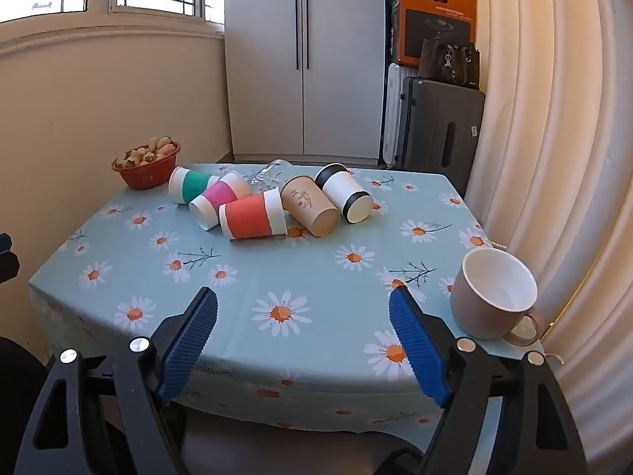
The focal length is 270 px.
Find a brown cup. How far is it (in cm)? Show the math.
Location: (308, 204)
Edges: (287, 180), (330, 232)
Apparent span = sqrt((330 - 287)**2 + (232 - 180)**2) = 67 px
Real span ~ 10.4 cm
Depth = focal length * real span / apparent span = 270 * 10.4 / 67 = 41.9 cm
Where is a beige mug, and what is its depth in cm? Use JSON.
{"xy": [494, 291], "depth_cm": 26.1}
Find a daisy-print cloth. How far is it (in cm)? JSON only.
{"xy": [303, 347], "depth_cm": 25.2}
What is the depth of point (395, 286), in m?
0.318
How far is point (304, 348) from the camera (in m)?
0.251
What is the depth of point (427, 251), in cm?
36.9
